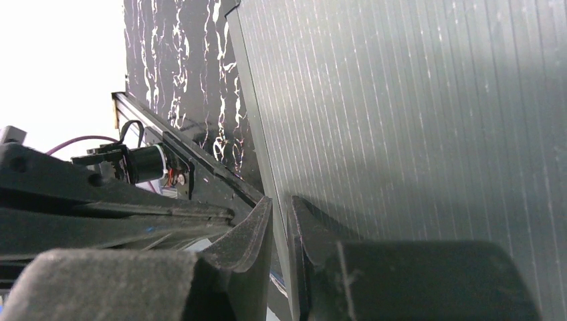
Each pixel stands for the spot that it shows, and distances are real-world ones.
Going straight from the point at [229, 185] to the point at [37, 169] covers 26.8 cm.
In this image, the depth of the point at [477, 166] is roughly 8.5 cm.
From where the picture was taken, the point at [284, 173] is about 15.5 cm away.
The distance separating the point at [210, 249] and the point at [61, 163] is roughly 11.9 cm.
